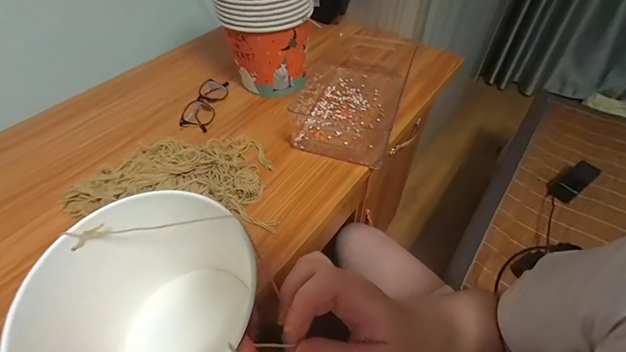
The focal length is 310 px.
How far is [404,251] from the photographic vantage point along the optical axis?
1.999 feet

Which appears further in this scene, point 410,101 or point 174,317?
point 410,101

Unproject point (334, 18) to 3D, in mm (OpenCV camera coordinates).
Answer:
(56, -403, 782)

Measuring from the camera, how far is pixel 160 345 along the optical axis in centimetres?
30.3

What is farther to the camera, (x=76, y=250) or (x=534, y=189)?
(x=534, y=189)

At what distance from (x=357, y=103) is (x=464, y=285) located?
0.457 meters

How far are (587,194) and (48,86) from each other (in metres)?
1.287

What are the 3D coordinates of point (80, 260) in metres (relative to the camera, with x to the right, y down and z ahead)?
(-0.192, 0.070, 0.252)

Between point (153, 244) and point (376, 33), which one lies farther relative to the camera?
point (376, 33)

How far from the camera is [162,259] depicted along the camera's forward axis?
1.047 ft

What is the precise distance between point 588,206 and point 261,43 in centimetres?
88.8

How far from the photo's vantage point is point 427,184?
4.610 ft

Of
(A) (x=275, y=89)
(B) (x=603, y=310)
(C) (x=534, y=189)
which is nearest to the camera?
(B) (x=603, y=310)

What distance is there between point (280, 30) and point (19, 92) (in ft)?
1.855

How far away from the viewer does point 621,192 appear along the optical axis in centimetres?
79.6

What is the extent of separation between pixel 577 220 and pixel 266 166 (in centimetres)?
83.3

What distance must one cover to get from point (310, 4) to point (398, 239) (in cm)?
131.7

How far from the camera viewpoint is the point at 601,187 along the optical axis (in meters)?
0.780

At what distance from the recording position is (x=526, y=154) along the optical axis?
0.890 meters

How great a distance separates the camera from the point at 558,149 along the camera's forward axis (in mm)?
890

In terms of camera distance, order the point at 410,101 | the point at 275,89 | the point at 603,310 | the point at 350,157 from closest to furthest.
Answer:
the point at 603,310 < the point at 350,157 < the point at 275,89 < the point at 410,101

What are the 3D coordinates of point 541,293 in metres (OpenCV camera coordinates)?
(0.229, 0.118, 0.307)

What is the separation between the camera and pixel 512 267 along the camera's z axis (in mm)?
701
